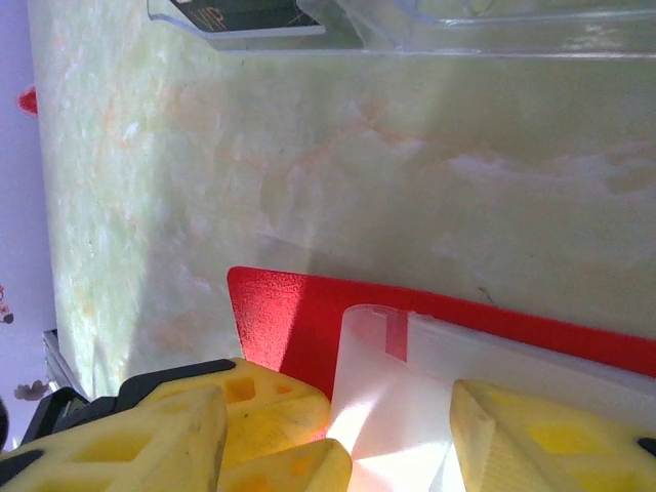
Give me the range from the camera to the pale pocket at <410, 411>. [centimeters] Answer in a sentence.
The pale pocket at <410, 411> is at a depth of 11.2 cm.
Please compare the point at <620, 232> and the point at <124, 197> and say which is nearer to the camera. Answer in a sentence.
Of the point at <620, 232> and the point at <124, 197>, the camera is closer to the point at <620, 232>.
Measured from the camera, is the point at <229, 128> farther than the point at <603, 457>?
Yes.
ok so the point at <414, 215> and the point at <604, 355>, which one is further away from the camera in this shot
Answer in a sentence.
From the camera's viewpoint, the farther of the point at <414, 215> and the point at <604, 355> is the point at <414, 215>.
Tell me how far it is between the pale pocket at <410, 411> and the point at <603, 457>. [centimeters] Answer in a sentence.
The segment joining the pale pocket at <410, 411> and the point at <603, 457> has a length of 5.7 cm.
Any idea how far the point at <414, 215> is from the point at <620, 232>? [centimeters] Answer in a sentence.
Measured in 3D, the distance from the point at <414, 215> to the point at <620, 232> is 4.8 cm.
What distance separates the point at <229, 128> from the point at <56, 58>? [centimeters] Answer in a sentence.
The distance of the point at <229, 128> from the point at <56, 58> is about 31.8 cm.
